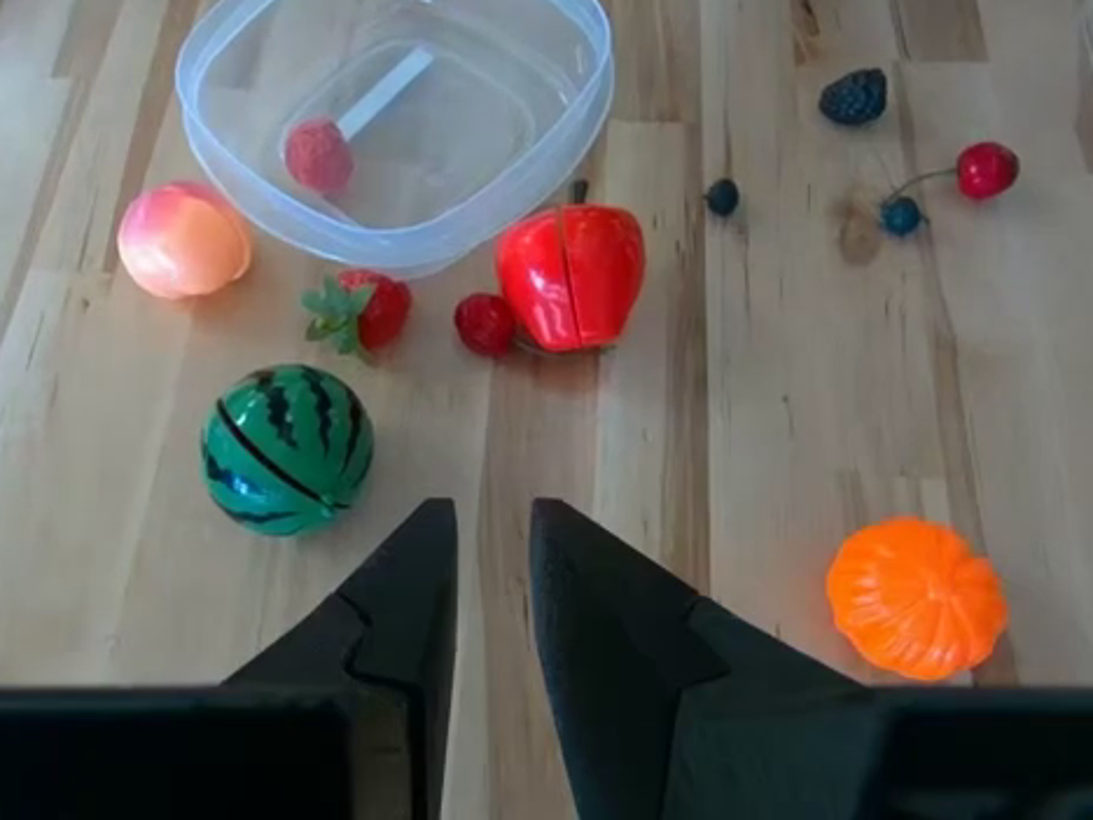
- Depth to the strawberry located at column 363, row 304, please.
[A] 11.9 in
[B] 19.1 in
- [A] 11.9 in
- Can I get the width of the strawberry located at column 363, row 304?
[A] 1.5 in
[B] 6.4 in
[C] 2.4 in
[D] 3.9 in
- [A] 1.5 in
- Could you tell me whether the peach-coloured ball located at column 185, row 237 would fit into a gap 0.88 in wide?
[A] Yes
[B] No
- [B] No
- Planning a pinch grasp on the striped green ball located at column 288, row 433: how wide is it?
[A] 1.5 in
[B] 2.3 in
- [B] 2.3 in
